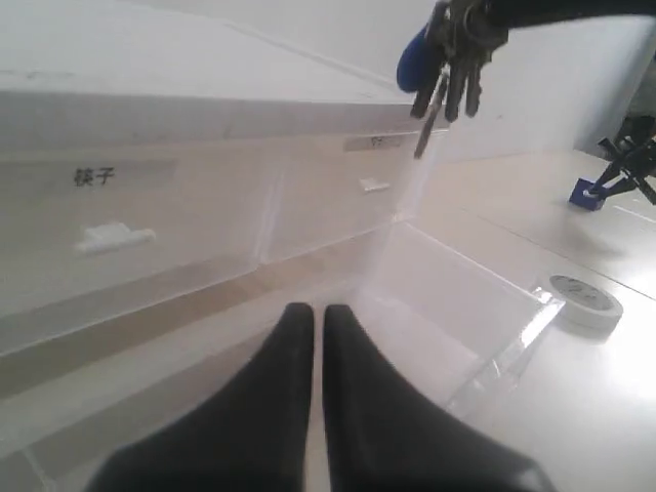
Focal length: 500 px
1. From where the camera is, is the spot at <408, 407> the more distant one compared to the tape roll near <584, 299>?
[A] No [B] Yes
[A]
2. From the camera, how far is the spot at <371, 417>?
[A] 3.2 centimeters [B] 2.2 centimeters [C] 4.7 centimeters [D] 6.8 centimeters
[D]
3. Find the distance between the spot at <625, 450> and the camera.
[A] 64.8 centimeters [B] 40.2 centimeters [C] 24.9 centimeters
[B]
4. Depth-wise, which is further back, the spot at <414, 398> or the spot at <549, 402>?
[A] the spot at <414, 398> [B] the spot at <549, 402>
[B]
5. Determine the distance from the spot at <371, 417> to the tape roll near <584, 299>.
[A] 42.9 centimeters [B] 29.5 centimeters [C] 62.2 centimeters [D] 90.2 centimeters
[C]
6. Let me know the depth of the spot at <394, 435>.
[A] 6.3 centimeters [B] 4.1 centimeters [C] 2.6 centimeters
[A]
